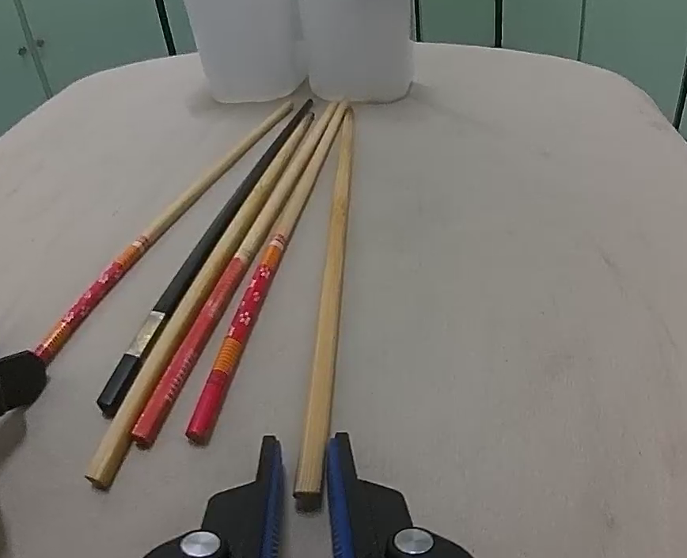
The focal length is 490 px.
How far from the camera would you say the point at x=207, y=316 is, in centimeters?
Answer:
15.8 cm
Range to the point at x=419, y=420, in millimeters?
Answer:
127 mm
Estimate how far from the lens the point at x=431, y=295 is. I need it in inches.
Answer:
6.4 in
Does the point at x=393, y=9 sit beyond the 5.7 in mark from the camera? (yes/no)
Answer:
yes
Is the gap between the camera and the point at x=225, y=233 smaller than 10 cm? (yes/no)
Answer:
no
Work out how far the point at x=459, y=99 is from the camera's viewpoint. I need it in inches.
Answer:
11.7 in
